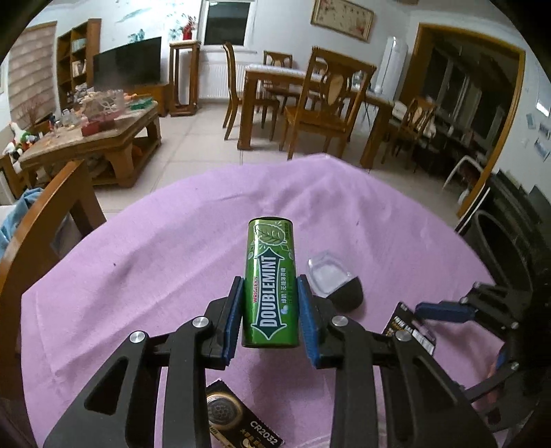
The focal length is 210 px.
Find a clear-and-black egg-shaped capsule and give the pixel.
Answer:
(336, 279)

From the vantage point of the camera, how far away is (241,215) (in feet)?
0.661

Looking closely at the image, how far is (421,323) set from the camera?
0.483 feet

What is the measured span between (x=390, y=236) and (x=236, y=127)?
7.874 feet

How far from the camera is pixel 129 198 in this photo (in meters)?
1.258

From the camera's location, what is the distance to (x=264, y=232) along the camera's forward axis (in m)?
0.132

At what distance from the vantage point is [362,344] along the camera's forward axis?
0.063 meters

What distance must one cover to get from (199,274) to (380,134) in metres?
2.219

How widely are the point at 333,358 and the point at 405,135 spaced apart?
2.988m

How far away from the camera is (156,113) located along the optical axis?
5.124ft

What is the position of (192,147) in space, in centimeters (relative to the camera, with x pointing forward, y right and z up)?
(184.1, -75.2, 80.6)

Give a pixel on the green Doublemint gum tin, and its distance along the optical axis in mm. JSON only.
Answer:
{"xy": [270, 283], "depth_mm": 112}

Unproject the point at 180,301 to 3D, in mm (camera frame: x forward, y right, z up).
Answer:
(139, -65, -51)

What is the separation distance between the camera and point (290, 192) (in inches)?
9.38

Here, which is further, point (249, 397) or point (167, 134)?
point (167, 134)

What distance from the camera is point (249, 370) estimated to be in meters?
0.115

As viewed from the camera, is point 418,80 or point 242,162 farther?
point 418,80

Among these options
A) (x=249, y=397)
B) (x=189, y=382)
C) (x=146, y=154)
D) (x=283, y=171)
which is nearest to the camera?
(x=189, y=382)

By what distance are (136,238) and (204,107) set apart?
337.0cm
